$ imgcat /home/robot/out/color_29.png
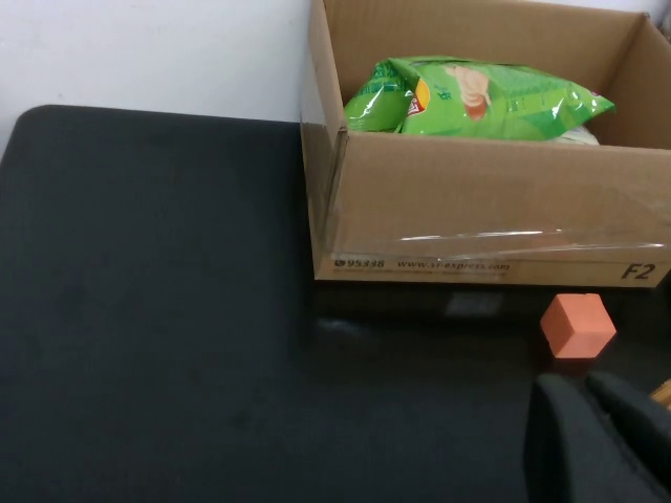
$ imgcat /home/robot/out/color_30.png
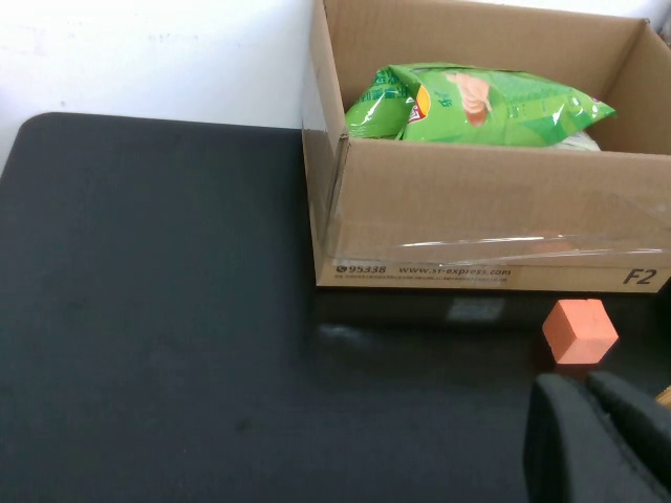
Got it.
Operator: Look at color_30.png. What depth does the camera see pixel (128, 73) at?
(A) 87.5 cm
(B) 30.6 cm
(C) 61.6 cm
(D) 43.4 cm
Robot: C
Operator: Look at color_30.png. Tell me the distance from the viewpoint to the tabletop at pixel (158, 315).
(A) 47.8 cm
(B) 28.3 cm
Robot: A
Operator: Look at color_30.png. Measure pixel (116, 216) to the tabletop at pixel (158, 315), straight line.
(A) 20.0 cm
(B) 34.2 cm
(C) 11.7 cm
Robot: C
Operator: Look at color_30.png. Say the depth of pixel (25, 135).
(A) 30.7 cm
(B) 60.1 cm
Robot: B
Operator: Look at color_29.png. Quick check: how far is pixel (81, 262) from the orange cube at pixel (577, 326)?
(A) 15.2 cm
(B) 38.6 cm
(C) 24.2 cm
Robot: B
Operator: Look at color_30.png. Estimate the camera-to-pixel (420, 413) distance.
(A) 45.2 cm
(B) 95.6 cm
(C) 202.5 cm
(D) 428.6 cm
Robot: A
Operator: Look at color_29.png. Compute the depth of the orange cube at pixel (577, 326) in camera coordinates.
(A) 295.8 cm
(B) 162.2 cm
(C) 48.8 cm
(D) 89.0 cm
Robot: C
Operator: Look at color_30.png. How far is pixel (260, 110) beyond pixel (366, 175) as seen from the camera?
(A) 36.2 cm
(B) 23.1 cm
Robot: B
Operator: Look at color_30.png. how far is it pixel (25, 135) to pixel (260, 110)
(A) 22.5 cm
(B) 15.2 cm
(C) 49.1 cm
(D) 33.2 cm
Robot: A
